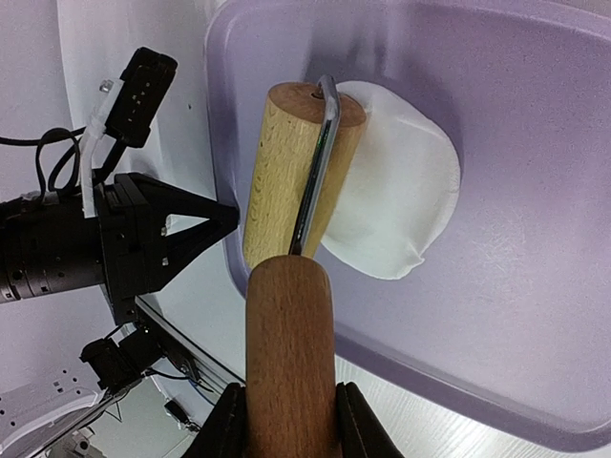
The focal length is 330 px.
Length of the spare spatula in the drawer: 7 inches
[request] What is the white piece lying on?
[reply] It is lying in a pale purple tray.
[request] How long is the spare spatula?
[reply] 7 inches
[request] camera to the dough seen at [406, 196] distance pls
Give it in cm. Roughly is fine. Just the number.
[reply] 15
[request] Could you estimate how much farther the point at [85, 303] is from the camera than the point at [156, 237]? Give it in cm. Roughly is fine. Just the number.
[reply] 40
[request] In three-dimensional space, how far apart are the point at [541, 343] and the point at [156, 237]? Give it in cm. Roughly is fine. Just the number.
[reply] 22
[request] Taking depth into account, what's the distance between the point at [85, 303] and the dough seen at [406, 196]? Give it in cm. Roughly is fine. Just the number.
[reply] 67
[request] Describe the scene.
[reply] A wooden rolling tool with a metal arm is held in the gripper at the bottom of the view, its roller resting by a flattened white, dough-like piece. Both are in a pale purple tray on a white surface. Another black robot gripper with cables is visible on the left.
